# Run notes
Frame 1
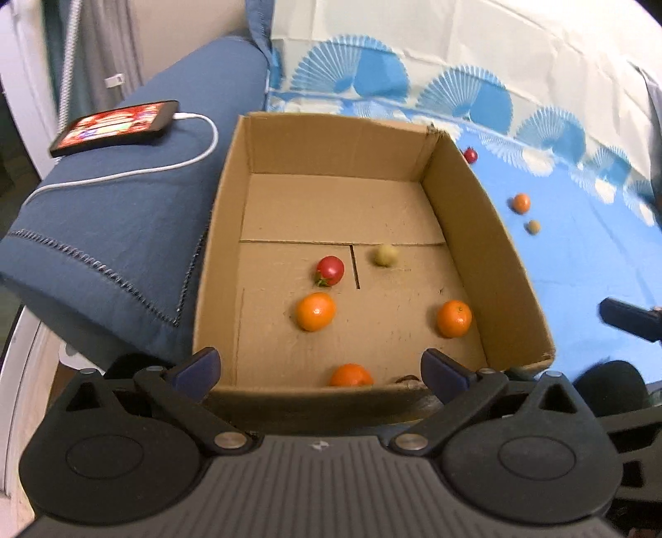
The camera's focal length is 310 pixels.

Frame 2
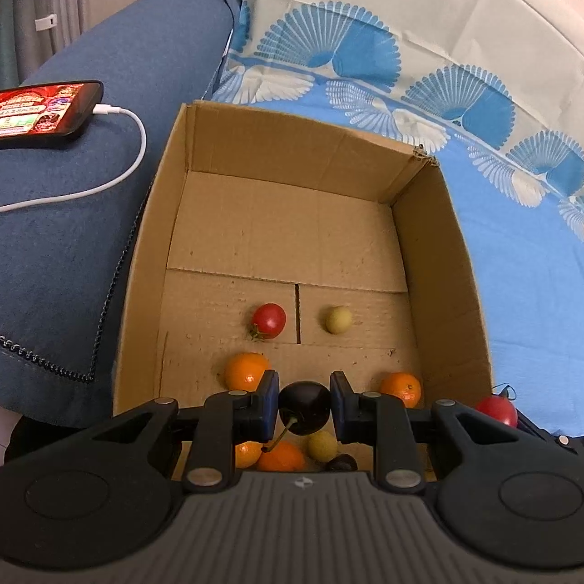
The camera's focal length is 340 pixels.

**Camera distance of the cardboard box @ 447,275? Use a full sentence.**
The estimated depth of the cardboard box @ 447,275 from the camera is 323 millimeters.

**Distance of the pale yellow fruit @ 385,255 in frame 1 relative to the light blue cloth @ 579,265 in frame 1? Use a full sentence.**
The actual distance between the light blue cloth @ 579,265 in frame 1 and the pale yellow fruit @ 385,255 in frame 1 is close to 427 millimeters.

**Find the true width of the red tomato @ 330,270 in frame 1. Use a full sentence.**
The red tomato @ 330,270 in frame 1 measures 32 millimeters across.

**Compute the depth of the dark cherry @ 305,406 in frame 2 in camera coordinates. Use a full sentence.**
From the lens, the dark cherry @ 305,406 in frame 2 is about 129 millimeters away.

